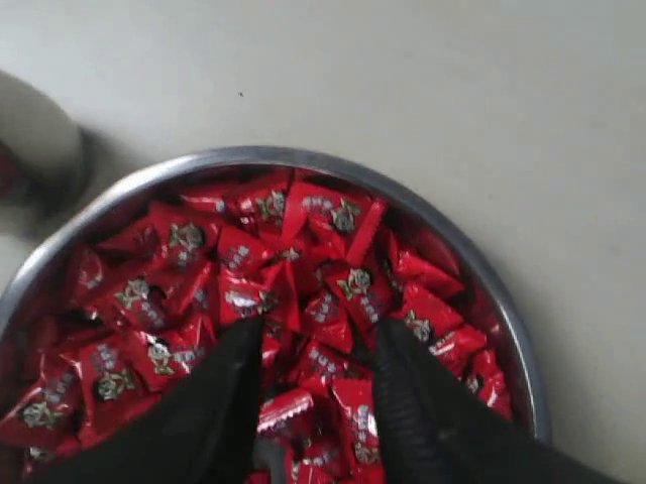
### Along the viewing direction, how far away is point (204,170)? In cm, please.
22 cm.

### Which one is farther, camera-wise: point (344,367) or point (396,400)?
Point (344,367).

### Depth to point (423,52), please. In cm, please.
26 cm.

### If I'm looking through this camera, how far away is point (134,299)? In cm, please.
22 cm.

